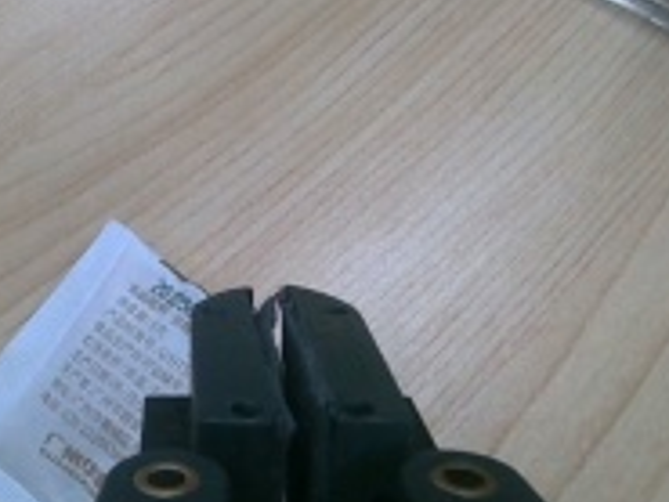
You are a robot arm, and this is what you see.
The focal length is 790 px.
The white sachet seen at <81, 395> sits 0.118m from the camera.
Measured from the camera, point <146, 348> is 0.118m away.
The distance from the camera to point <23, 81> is 0.156m.
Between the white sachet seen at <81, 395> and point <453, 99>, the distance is 0.092m.
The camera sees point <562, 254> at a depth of 0.147m.
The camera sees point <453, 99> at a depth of 0.161m.
